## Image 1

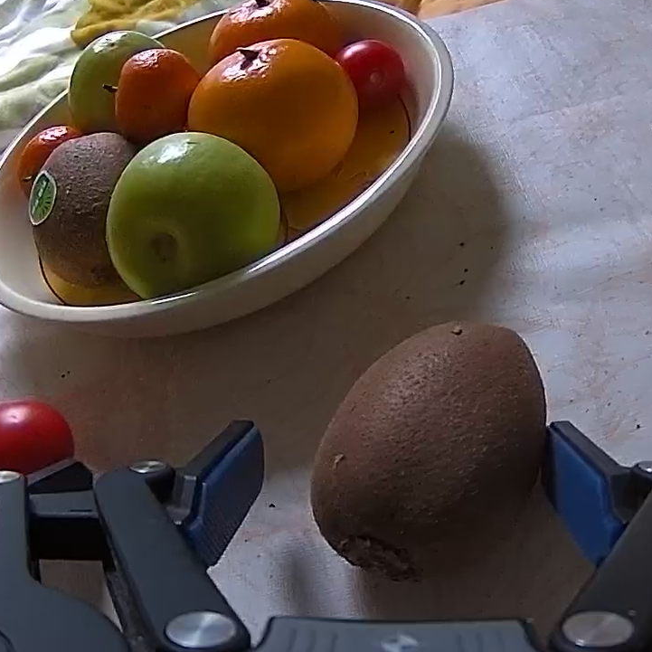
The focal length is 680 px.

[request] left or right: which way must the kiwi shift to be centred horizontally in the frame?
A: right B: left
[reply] B
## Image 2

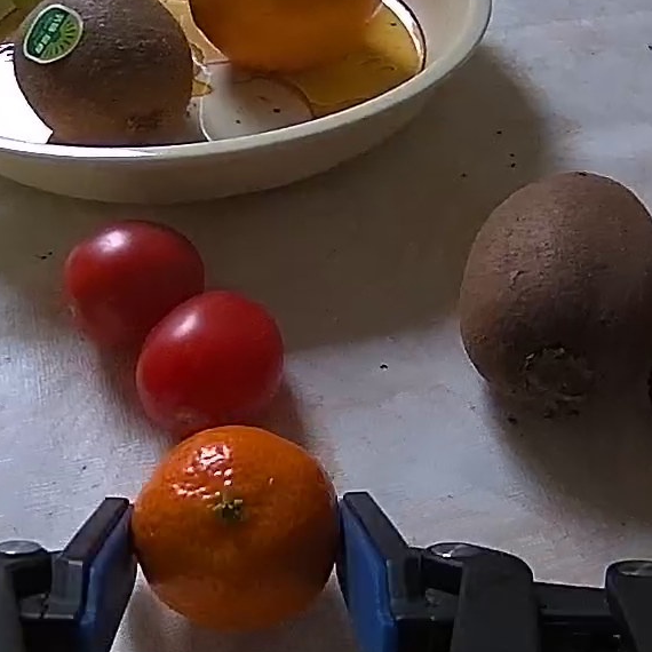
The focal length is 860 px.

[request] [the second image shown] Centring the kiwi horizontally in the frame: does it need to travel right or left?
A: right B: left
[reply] A
